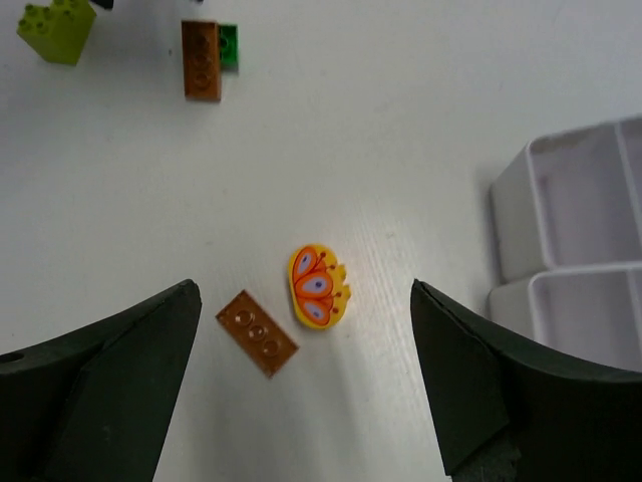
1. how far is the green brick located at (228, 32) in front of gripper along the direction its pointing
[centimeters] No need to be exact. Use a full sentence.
The approach depth from the fingertips to the green brick located at (228, 32) is about 29 cm.
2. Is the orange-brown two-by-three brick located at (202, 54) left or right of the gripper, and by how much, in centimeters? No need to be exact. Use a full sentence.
Centering the tool tip on the orange-brown two-by-three brick located at (202, 54) calls for a sideways translation of 10 cm left.
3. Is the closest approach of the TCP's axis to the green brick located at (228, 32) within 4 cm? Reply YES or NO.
NO.
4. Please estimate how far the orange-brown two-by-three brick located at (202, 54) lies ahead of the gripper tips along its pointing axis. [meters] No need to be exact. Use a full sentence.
The axial distance from the jaws to the orange-brown two-by-three brick located at (202, 54) is 0.27 m.
